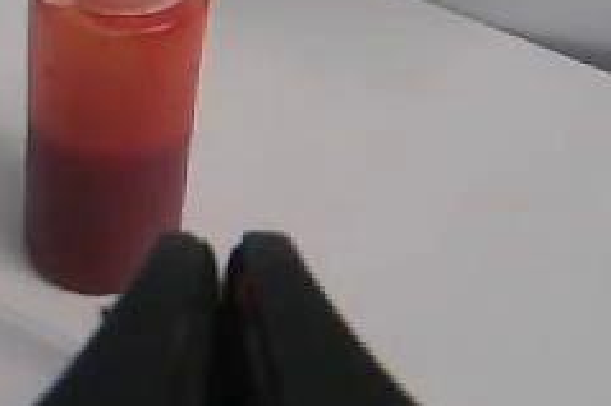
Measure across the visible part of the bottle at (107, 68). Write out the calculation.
Real size: about 6.6 cm
Edges: (30, 67), (201, 70)
Size in pixels = sqrt((201 - 30)^2 + (70 - 67)^2) = 171 px
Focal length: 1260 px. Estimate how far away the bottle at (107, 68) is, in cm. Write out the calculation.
Distance from the camera = focal length * real size / size in pixels = 1260 * 6.6 / 171 = 48.6 cm
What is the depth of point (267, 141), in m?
0.630
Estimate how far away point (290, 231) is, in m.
0.583
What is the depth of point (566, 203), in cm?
61.7
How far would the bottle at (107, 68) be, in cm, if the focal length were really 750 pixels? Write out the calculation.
Distance from the camera = focal length * real size / size in pixels = 750 * 6.6 / 171 = 28.9 cm
